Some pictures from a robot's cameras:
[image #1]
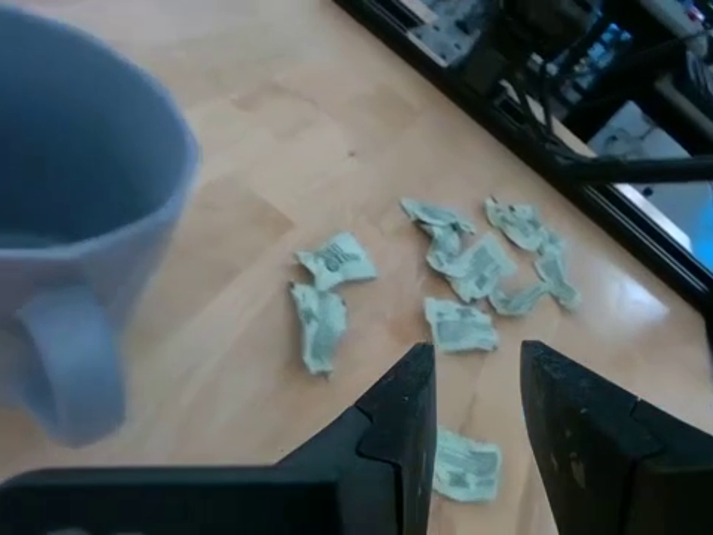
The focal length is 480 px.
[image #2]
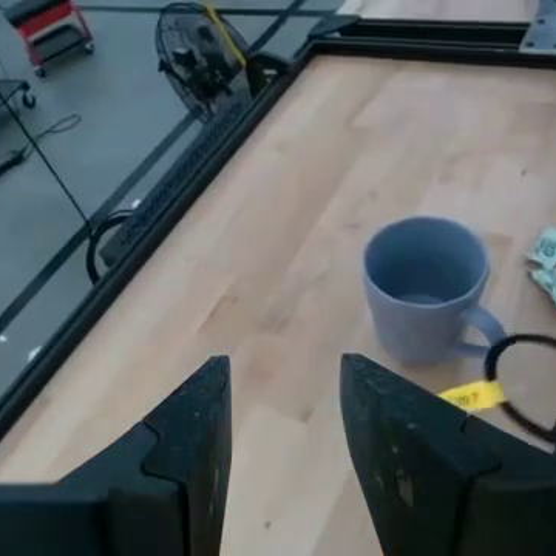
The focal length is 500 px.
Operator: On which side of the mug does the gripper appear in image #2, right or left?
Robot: left
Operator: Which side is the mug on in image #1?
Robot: left
